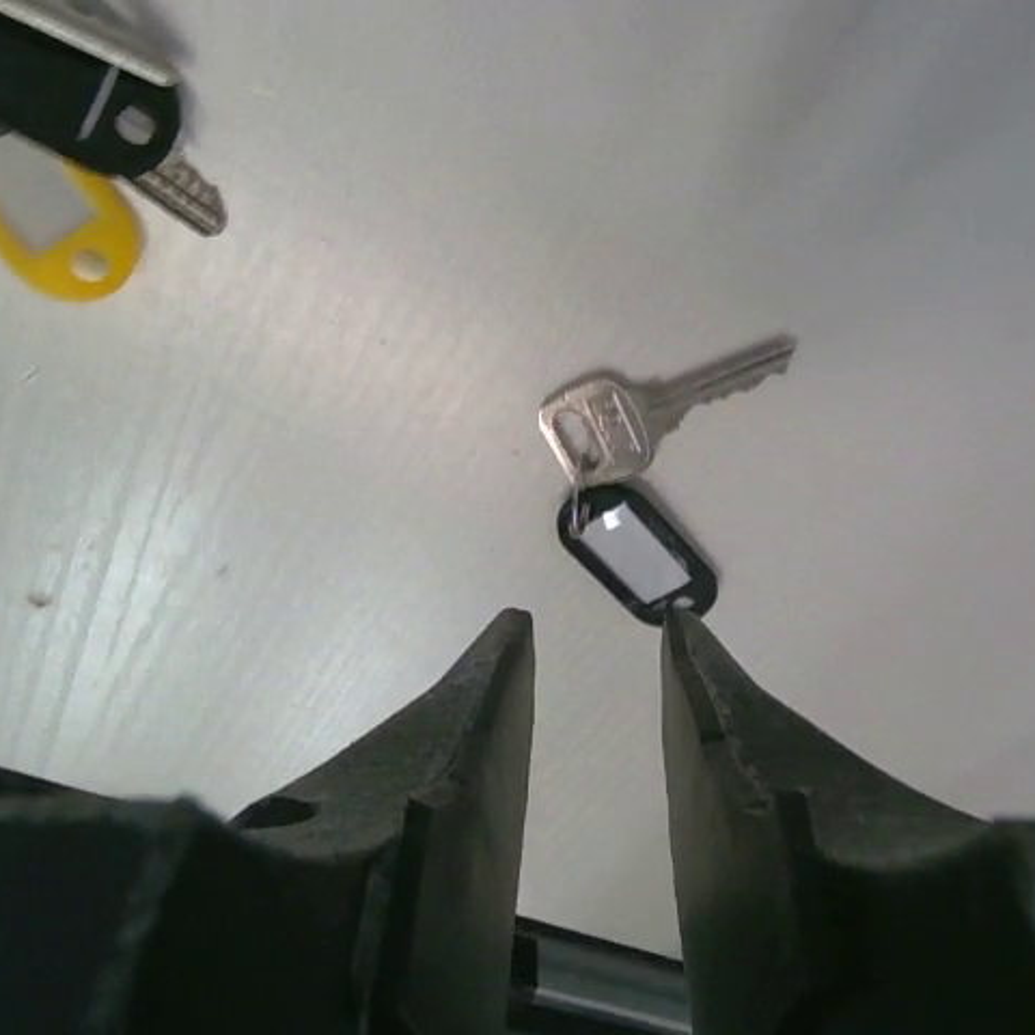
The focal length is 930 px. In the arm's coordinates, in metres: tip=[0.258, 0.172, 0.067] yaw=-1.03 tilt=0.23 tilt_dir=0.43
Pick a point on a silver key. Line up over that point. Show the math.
Silver key: at (606, 419)
Spot straight below the gripper: (587, 431)
Error right in the picture ≈ 0.004 m
Error up in the picture ≈ 0.002 m
Picture right, in the arm's axes = (cos(yaw), sin(yaw)) = (cos(-1.03), sin(-1.03)) = (0.515, -0.857)
Picture up, in the arm's axes = (-sin(yaw), cos(yaw)) = (0.857, 0.515)
Move = error right × picture right + error up × picture up = 0.004 × (0.515, -0.857) + 0.002 × (0.857, 0.515) = (0.004, -0.002) m
Goal = tip + move = (0.258, 0.172) + (0.004, -0.002) = (0.262, 0.170) m
Distance to move = √(0.004² + (-0.002)²) = 0.004 m
Lined up before moving (within 0.02 m)? 0.004 < 0.02, so yes
